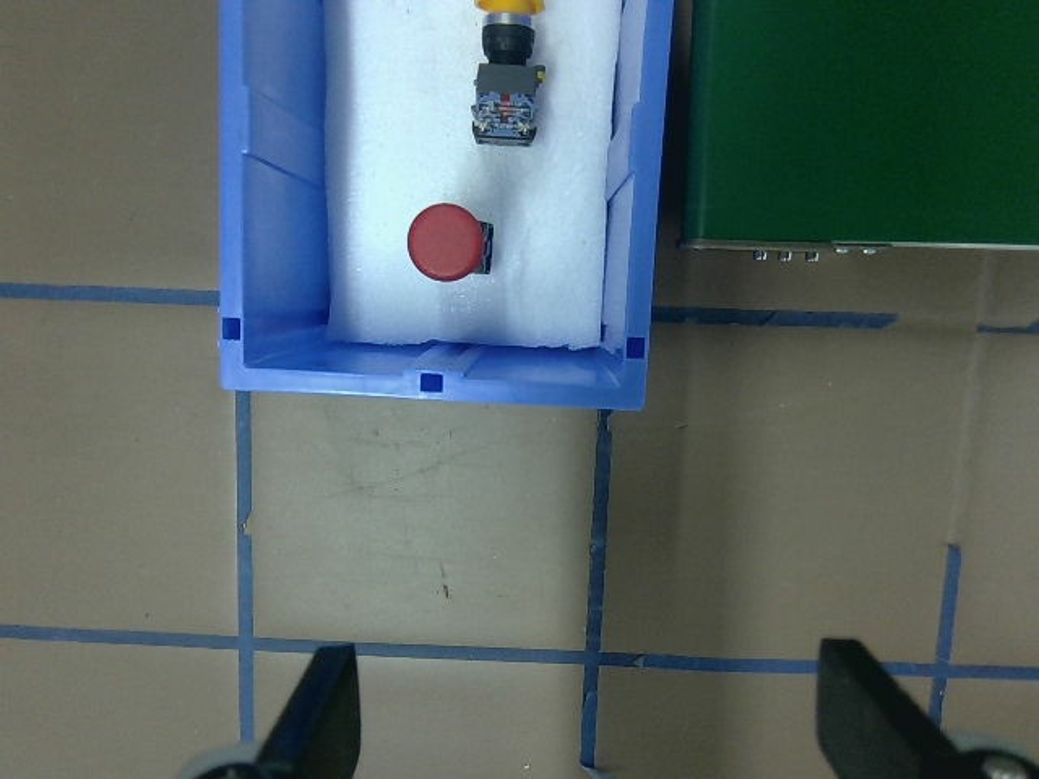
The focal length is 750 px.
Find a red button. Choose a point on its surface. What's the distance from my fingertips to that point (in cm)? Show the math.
Where the fingertips would meet: at (582, 662), depth ≈ 16.0 cm
Red button: at (447, 242), depth ≈ 37.2 cm
Forward = object depth - fingertip depth = 37.2 - 16.0 = 21.2 cm
Right of the fingertips ≈ -5.0 cm
Down from the fingertips ≈ -13.2 cm
Straight-line distance = √(forward² + right² + down²) = √(21.2² + (-5.0)² + (-13.2)²) = 25.5 cm
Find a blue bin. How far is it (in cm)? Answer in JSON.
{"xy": [267, 195], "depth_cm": 37.0}
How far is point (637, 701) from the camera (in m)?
0.524
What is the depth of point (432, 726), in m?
0.529
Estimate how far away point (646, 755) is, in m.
0.529
